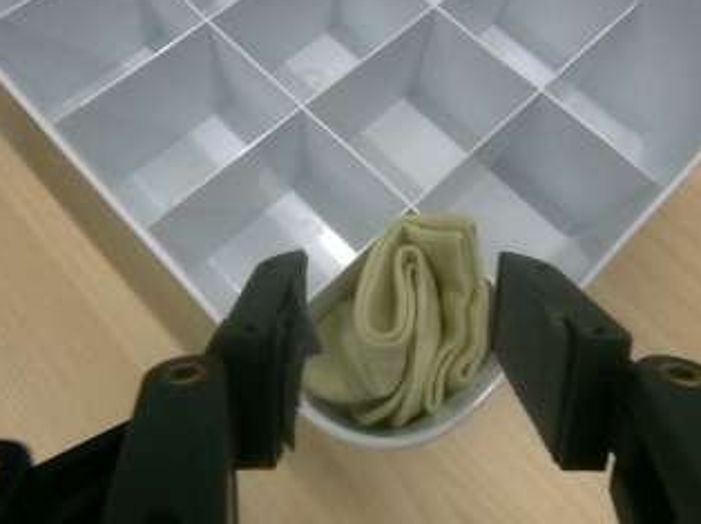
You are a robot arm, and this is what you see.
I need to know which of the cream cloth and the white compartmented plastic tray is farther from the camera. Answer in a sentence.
Of the pair the cream cloth and the white compartmented plastic tray, the one farther out is the white compartmented plastic tray.
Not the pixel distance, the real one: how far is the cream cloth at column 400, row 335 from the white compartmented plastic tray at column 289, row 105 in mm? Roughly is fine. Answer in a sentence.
In the real scene, the cream cloth at column 400, row 335 and the white compartmented plastic tray at column 289, row 105 are separated by 112 mm, point to point.
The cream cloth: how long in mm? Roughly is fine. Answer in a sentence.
The overall length of the cream cloth works out to 75 mm.
